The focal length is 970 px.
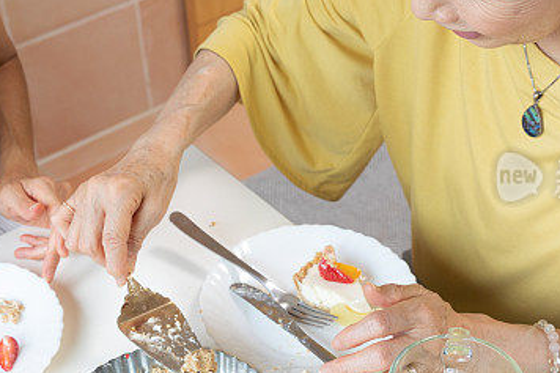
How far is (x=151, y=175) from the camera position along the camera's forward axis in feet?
3.89

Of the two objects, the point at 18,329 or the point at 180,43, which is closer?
the point at 18,329

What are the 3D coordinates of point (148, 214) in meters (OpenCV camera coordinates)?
(-0.16, 0.03, 1.16)

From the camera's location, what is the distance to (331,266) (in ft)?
3.79

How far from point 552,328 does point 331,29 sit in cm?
51

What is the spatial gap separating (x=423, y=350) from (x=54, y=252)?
1.60 ft

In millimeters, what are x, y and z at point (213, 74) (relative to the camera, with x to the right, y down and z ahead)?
(-95, -158, 1359)

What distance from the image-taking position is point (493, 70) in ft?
3.85

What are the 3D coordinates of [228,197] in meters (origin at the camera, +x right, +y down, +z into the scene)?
(-0.07, 0.01, 1.29)

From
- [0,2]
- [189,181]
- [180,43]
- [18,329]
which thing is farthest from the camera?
[180,43]

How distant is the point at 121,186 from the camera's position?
3.71ft

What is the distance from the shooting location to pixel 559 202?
3.79ft

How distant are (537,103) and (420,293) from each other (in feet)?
0.92

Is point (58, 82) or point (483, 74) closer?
point (483, 74)

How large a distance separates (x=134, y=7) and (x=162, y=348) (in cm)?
170

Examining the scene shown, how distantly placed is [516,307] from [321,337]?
1.05ft

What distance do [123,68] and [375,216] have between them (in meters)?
0.81

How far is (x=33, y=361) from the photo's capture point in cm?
105

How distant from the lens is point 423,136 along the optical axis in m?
1.28

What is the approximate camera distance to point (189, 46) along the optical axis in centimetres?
278

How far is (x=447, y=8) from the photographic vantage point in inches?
39.6

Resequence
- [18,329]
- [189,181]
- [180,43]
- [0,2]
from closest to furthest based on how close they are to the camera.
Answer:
1. [18,329]
2. [189,181]
3. [0,2]
4. [180,43]
